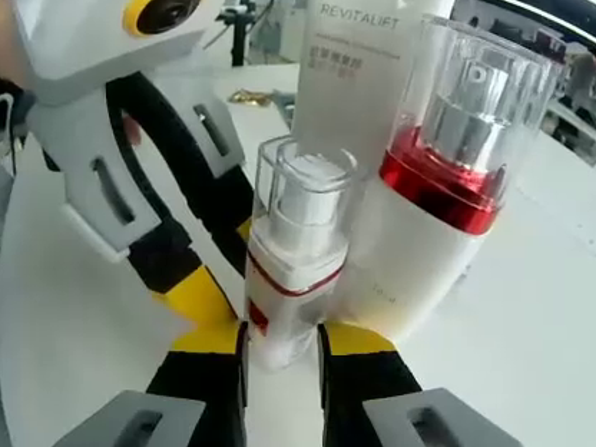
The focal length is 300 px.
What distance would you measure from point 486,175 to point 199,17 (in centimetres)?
10.5

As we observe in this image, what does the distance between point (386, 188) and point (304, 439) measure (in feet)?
0.414

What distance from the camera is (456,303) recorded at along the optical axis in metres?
0.200

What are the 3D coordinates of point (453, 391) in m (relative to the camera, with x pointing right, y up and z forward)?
(0.094, -0.105, 0.148)

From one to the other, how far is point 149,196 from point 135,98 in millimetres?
49

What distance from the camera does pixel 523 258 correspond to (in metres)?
0.247

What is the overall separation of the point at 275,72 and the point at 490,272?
546 millimetres

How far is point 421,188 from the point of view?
0.074m

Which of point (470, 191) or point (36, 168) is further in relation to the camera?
point (36, 168)

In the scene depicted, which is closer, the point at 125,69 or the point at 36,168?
the point at 125,69

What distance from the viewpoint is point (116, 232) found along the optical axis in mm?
94

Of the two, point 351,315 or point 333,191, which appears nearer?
point 333,191

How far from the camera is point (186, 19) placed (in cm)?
7.9

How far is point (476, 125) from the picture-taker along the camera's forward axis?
6.3cm

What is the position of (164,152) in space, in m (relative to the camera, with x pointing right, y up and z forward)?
(-0.063, 0.032, 0.131)

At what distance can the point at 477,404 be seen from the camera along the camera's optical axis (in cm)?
14.0

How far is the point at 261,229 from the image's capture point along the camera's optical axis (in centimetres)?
10.1

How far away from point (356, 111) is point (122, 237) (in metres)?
0.094

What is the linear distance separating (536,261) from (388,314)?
0.261 m

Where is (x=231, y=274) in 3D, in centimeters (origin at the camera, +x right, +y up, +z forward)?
(-4.3, -3.4, 19.5)

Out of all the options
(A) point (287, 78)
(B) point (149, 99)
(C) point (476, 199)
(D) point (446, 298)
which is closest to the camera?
(C) point (476, 199)

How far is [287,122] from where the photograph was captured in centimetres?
38.4

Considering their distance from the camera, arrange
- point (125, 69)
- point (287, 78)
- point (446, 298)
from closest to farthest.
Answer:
point (125, 69) < point (446, 298) < point (287, 78)
